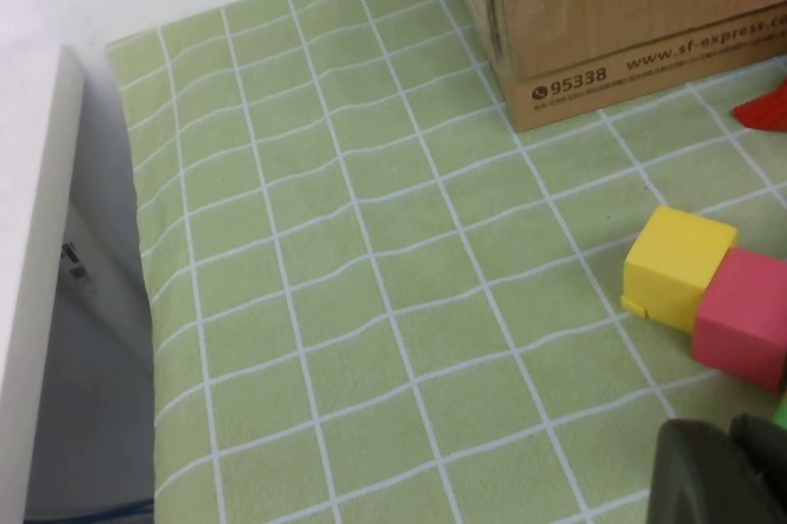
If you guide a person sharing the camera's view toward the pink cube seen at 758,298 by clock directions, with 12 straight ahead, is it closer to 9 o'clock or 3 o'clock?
3 o'clock
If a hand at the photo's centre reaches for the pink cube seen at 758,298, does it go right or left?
right
